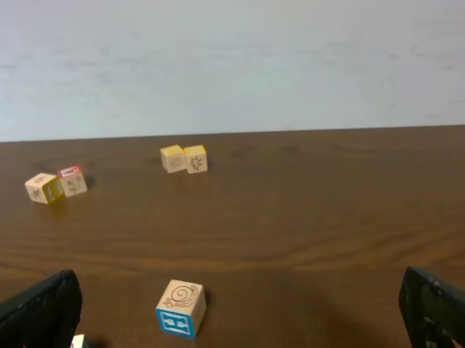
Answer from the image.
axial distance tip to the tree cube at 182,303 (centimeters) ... 12
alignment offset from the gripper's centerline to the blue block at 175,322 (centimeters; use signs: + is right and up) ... -5, -14
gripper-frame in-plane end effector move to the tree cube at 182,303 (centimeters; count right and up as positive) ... -4, -13
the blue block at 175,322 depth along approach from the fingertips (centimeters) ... 11
